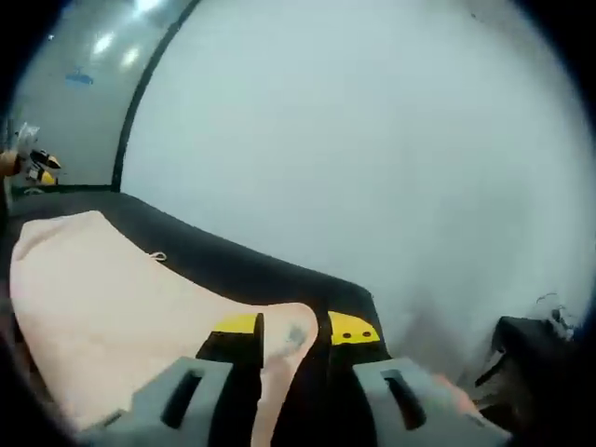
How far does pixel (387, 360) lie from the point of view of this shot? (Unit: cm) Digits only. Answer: 5.5
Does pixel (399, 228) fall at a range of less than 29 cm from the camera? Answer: no
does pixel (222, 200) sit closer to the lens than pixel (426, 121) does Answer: no
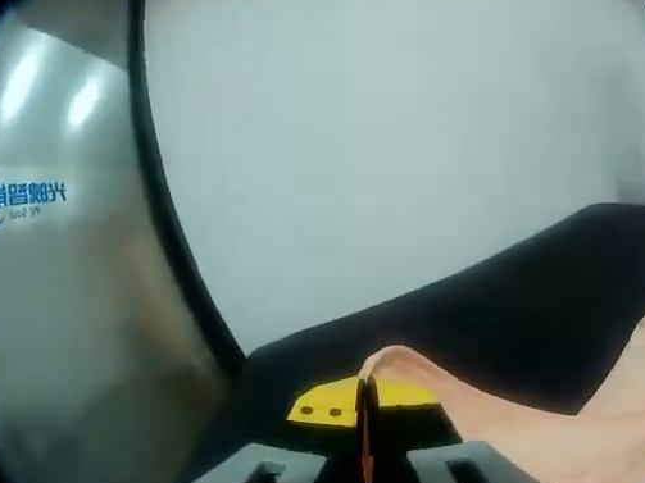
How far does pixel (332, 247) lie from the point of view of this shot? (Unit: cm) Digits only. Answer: 67.5
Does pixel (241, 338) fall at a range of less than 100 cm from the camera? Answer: yes
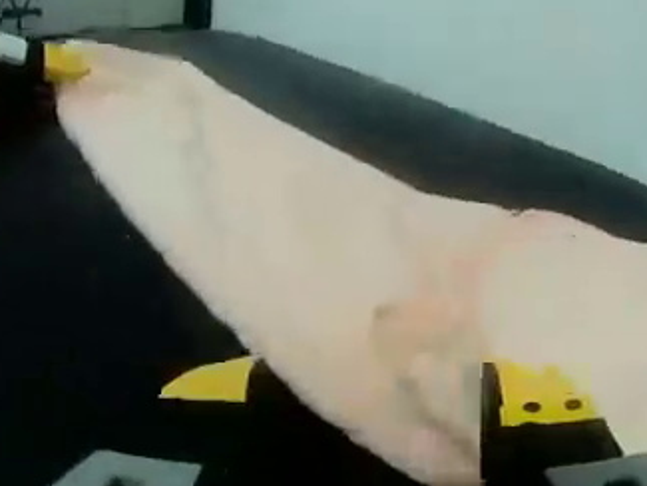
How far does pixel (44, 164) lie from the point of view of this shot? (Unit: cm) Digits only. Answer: 24.2
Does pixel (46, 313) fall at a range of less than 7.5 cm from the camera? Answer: no
